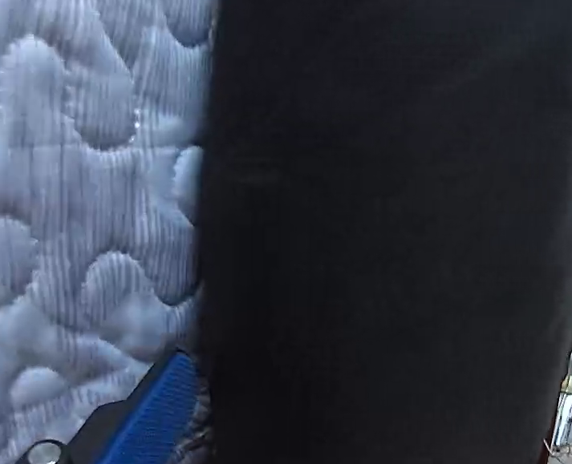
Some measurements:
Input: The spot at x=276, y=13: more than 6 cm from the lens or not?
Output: yep
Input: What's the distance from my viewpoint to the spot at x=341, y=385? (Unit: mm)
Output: Roughly 101 mm from the viewpoint.
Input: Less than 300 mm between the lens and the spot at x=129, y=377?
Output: yep
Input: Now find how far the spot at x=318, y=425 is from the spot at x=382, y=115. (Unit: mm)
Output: About 68 mm, straight-line.
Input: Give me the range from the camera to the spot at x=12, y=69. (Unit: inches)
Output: Depth: 3.1 in.
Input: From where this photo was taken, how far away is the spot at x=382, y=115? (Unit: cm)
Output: Somewhere near 9.3 cm.
